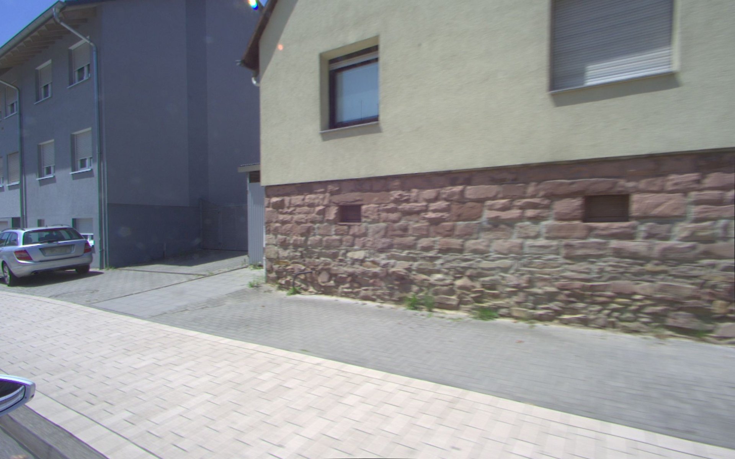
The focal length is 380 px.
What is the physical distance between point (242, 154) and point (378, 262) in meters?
11.3

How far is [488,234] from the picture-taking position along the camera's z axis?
17.7 ft

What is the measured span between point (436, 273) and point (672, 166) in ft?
10.2

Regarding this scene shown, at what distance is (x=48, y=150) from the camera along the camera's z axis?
46.8 feet

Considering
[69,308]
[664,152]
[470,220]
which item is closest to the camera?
[664,152]

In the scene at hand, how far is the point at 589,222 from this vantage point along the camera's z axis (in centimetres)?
482

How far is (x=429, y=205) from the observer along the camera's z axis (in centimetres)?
580

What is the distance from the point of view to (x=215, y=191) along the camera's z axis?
1452 centimetres

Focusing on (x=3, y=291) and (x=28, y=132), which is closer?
(x=3, y=291)

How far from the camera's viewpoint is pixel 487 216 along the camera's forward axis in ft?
17.5

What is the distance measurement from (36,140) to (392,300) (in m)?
16.3

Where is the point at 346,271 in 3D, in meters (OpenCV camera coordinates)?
(-0.38, 0.59, 6.64)

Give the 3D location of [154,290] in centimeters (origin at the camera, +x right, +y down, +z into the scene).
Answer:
(-432, 106, 763)

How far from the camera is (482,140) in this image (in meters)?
5.28

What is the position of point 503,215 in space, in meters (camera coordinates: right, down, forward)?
(1.87, -0.28, 5.20)

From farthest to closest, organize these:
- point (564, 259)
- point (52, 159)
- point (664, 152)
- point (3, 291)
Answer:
point (52, 159) > point (3, 291) > point (564, 259) > point (664, 152)

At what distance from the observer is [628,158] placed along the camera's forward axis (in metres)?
4.49

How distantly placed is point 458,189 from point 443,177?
1.01 ft

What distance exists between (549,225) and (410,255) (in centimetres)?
207

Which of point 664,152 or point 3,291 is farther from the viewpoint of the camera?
point 3,291

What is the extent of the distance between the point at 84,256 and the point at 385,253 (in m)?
9.00

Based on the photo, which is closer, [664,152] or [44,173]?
[664,152]

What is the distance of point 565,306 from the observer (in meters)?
4.87
